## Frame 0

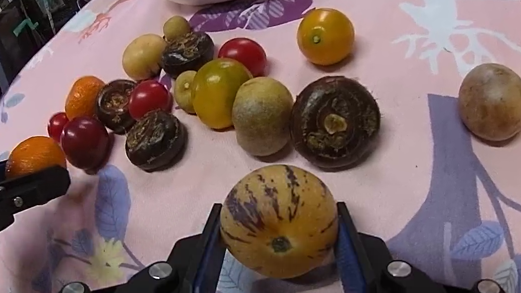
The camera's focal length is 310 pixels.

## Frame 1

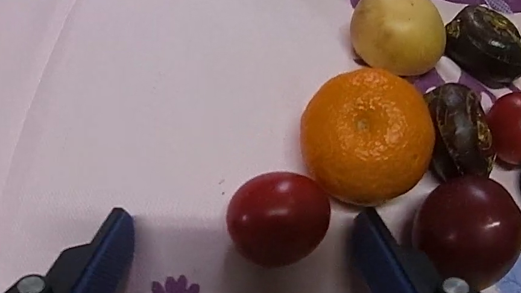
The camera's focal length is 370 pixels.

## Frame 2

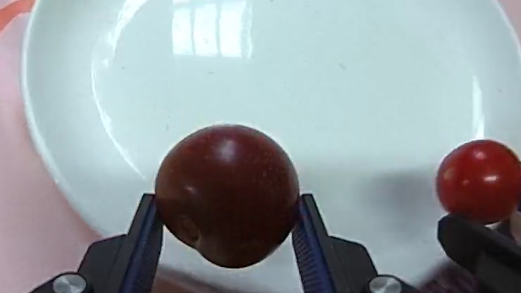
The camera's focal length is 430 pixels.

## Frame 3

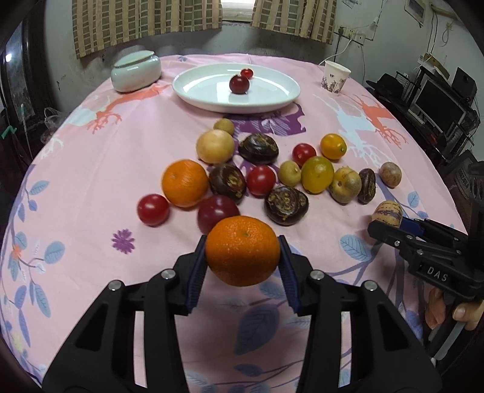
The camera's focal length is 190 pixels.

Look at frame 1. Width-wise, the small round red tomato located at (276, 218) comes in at 0.032 m.
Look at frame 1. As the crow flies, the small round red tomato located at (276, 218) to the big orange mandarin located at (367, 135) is 0.036 m.
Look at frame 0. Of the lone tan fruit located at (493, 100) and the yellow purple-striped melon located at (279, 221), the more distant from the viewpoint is the lone tan fruit.
